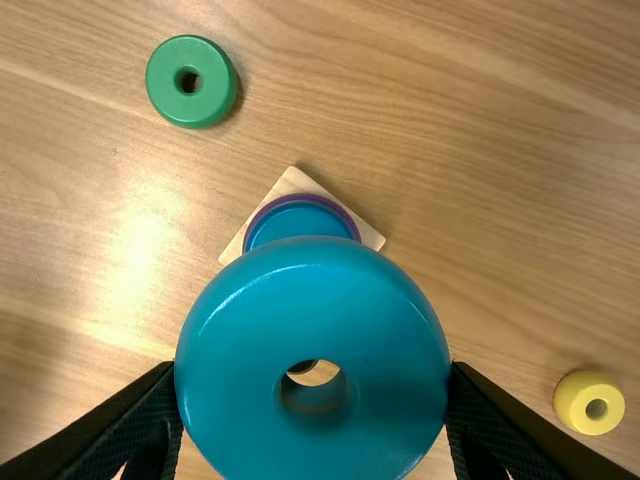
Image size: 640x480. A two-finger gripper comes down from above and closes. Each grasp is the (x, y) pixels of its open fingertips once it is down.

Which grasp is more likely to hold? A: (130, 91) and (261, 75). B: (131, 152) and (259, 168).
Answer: A

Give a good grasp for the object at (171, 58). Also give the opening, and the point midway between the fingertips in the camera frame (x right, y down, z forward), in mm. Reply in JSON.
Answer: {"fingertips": [[158, 132], [234, 40]], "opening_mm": 81, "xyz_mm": [-80, -105, 261]}

